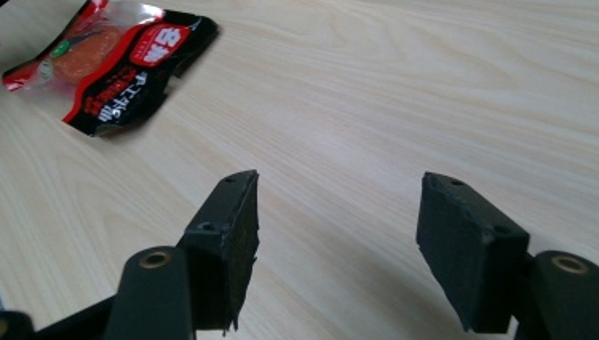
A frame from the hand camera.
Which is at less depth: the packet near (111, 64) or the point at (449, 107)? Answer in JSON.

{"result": "point at (449, 107)"}

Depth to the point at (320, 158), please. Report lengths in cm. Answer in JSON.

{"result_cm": 17.2}

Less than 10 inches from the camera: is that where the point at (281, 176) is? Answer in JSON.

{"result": true}

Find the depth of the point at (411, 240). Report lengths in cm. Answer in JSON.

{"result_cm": 13.8}

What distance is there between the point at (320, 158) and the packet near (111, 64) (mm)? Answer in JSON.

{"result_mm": 186}

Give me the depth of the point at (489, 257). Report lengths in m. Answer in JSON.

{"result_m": 0.068}

